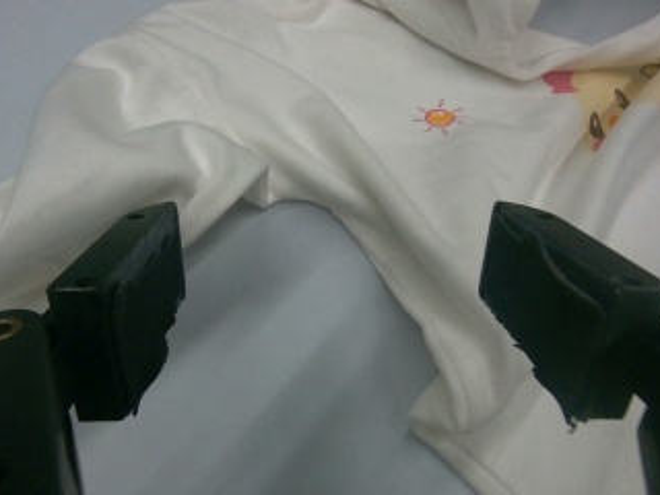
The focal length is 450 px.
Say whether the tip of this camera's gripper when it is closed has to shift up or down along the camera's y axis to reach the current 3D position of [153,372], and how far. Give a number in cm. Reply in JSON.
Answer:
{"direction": "down", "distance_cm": 2.8}

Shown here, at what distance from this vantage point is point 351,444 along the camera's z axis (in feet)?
0.435

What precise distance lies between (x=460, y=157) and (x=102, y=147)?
13.8 cm

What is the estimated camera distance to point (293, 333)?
150 millimetres

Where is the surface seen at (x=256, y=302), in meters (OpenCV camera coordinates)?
(-0.026, 0.019, 0.155)

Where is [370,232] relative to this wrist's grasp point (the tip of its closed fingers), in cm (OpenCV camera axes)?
(1.7, -0.1, 6.4)

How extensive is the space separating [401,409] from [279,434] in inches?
1.50

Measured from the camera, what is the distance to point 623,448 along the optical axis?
0.139m

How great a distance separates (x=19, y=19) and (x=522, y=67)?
0.274 m

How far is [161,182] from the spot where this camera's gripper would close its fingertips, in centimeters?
4.7

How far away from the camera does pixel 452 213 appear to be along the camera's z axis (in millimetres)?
170

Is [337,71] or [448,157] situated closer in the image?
[448,157]

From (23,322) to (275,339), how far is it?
3.47 inches

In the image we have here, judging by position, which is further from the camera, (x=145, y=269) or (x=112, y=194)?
(x=112, y=194)

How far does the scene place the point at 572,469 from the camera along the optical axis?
13.4 cm

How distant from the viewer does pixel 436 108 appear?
0.718 ft

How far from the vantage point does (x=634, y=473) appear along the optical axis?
13.6 cm

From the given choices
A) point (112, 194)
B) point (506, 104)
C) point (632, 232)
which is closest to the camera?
point (112, 194)

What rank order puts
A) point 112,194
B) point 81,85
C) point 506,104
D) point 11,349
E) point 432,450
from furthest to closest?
point 506,104
point 81,85
point 432,450
point 112,194
point 11,349

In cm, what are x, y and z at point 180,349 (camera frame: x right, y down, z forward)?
(-4.9, 3.3, 14.3)

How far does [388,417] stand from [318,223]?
0.244 feet

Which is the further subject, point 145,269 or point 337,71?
point 337,71

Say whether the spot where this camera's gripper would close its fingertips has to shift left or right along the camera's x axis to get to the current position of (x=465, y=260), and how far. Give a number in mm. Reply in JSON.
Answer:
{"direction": "right", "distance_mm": 44}

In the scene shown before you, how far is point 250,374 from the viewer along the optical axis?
0.141 m

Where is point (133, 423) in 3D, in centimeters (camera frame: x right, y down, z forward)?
(-5.9, 5.2, 12.9)

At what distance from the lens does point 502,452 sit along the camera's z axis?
0.134 m

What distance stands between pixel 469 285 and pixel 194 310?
3.52 inches
